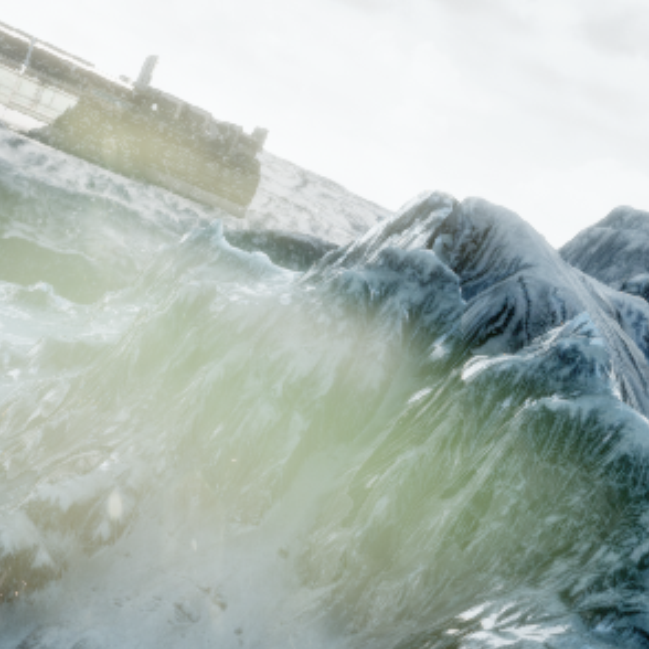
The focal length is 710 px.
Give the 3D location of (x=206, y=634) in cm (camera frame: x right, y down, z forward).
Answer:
(-86, 212, 519)

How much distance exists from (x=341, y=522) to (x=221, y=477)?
101 cm

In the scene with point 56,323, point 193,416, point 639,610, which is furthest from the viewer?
point 56,323

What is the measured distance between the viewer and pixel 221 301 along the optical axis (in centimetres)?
704

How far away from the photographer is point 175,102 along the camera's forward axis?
3795cm

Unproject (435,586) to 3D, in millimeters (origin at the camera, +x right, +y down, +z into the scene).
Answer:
(682, 1696, 5200)

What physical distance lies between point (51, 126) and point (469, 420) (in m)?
33.7

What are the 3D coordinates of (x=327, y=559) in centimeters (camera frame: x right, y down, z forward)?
(-3, 170, 562)

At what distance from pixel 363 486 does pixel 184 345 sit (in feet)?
6.86

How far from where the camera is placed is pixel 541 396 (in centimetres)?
569

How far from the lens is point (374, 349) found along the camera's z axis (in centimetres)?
690

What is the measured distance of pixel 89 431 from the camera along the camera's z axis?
6.55 metres

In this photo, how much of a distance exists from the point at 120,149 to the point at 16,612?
33.9 m

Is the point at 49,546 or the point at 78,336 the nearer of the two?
the point at 49,546

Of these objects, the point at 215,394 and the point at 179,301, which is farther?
the point at 179,301

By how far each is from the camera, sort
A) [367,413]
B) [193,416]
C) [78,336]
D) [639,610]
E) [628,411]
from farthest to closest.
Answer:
[78,336], [367,413], [193,416], [628,411], [639,610]

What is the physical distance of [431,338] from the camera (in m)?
7.24

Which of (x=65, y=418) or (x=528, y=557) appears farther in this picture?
(x=65, y=418)

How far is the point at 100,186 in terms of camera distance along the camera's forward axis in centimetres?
3157

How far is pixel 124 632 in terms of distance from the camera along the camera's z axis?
16.7 feet

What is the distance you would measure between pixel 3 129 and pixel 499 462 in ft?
104

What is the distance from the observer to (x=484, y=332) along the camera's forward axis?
6.62m

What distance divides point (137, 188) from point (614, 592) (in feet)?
104
